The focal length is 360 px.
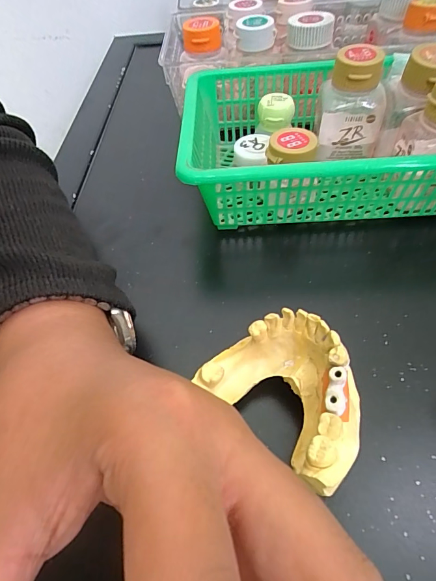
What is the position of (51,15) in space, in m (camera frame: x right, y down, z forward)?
(-0.222, -0.367, 0.482)

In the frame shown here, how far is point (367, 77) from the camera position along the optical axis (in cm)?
22.0

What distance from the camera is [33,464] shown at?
0.281 ft

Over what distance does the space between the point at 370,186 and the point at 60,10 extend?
0.507 metres

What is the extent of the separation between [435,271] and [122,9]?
2.045ft

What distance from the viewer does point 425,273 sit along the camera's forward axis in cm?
25.0

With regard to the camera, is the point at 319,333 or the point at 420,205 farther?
the point at 420,205

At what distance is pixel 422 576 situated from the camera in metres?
0.133

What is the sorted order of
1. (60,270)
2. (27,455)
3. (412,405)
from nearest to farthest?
(27,455)
(60,270)
(412,405)

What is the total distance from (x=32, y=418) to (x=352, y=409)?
4.68 inches

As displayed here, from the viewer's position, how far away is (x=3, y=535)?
0.079 metres

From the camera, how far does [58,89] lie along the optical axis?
1.838ft

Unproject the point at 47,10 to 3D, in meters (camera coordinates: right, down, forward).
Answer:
(-0.227, -0.372, 0.481)

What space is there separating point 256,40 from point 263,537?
0.315 m

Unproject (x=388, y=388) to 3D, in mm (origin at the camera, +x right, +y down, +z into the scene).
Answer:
(82, 48, 175)

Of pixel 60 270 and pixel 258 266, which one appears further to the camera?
pixel 258 266

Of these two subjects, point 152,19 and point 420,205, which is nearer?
point 420,205

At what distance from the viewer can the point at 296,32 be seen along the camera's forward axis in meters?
0.279

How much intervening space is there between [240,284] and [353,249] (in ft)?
0.269

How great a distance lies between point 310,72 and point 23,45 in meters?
0.464

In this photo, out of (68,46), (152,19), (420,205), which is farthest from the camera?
(152,19)

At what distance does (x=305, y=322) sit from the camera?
159 millimetres

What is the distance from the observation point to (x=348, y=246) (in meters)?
0.248
